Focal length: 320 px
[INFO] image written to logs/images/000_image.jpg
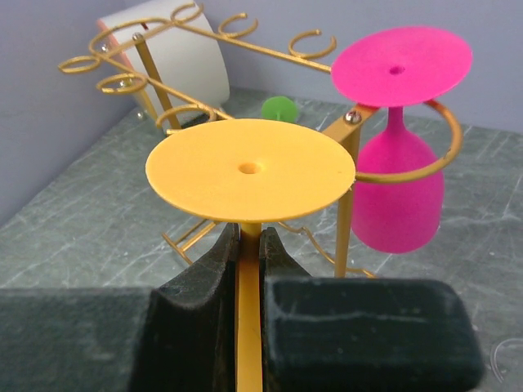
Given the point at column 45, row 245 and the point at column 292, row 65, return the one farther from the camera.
the point at column 292, row 65
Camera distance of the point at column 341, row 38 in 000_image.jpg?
about 0.605 m
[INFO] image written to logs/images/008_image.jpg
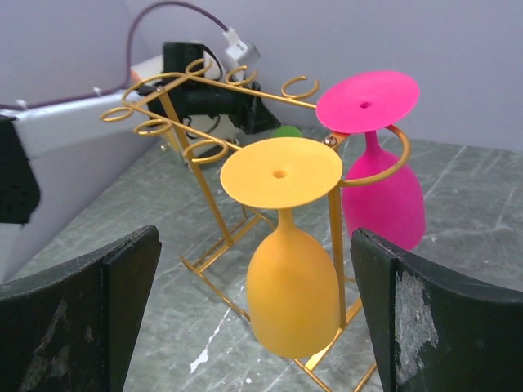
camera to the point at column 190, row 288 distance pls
about 0.564 m
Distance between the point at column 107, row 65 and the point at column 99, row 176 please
about 0.284 m
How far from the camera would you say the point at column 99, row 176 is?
about 0.848 m
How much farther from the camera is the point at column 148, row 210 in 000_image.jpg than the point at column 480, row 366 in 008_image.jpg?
0.543 m
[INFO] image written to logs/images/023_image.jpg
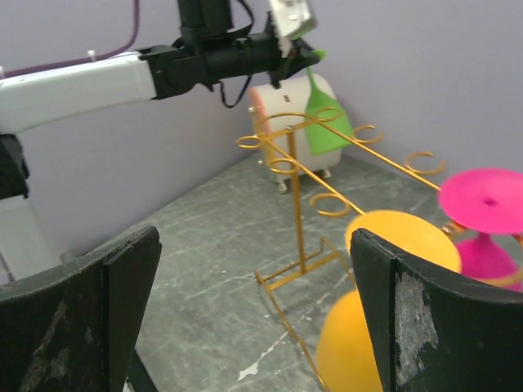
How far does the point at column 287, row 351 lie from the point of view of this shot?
about 0.519 m
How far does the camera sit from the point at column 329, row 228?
about 0.719 m
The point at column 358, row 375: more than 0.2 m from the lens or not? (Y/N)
Y
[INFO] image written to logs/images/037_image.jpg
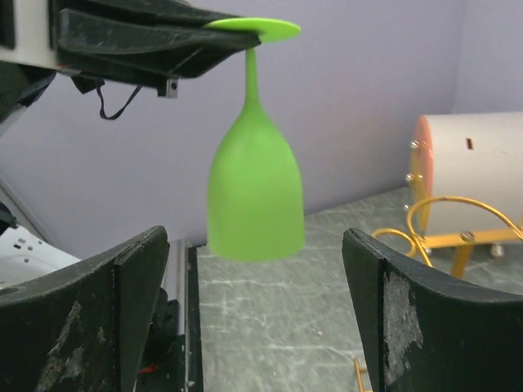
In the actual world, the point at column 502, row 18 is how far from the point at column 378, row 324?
about 0.735 m
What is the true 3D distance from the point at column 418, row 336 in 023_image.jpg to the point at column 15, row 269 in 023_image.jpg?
about 0.522 m
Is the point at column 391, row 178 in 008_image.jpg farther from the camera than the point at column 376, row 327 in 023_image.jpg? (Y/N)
Y
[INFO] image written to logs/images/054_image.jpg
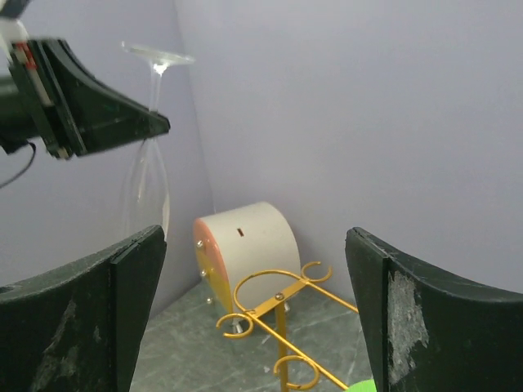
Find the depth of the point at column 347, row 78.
about 0.609 m
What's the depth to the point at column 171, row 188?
about 0.830 m
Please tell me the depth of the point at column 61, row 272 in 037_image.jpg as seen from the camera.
about 0.089 m
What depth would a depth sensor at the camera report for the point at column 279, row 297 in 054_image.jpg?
about 0.331 m
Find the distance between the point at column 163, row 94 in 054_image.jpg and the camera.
about 0.776 m
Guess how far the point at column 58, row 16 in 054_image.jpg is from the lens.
about 0.583 m
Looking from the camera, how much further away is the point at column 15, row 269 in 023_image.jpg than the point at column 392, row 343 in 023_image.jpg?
about 0.330 m
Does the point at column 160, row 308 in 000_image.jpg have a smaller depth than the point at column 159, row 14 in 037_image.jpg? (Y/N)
Y
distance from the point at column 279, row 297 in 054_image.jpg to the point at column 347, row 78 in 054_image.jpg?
about 0.450 m
